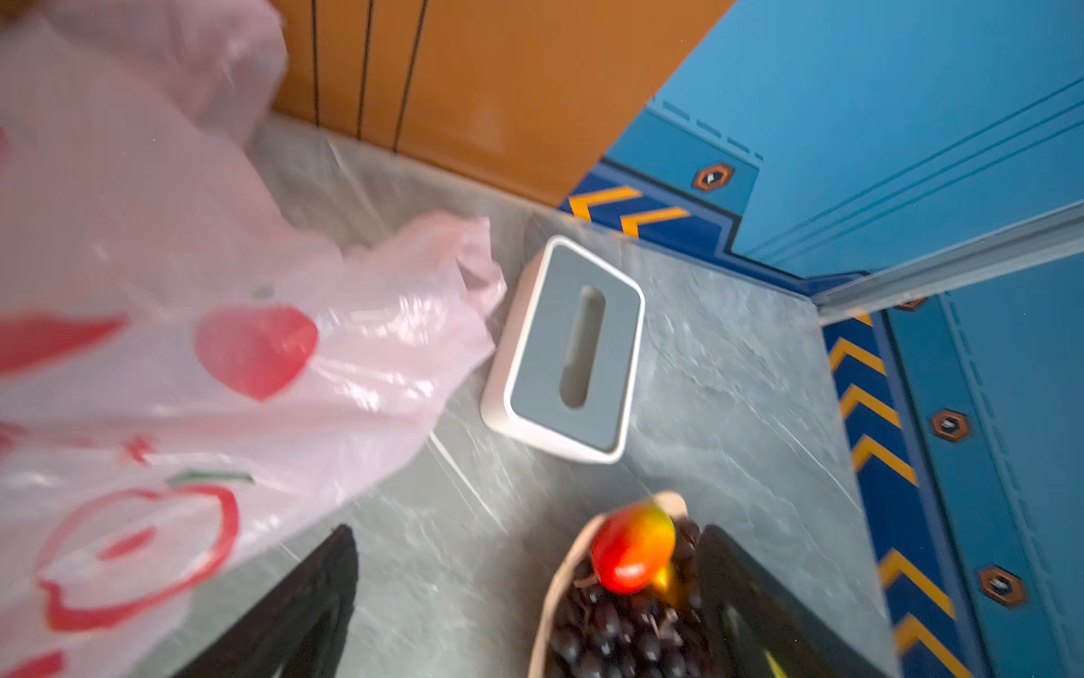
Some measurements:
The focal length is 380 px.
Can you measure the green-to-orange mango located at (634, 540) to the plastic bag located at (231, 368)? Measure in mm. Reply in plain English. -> 286 millimeters
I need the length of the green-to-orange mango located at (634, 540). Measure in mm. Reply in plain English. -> 73 millimeters, roughly.
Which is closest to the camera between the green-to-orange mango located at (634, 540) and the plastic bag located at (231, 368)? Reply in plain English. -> The closer one is the plastic bag.
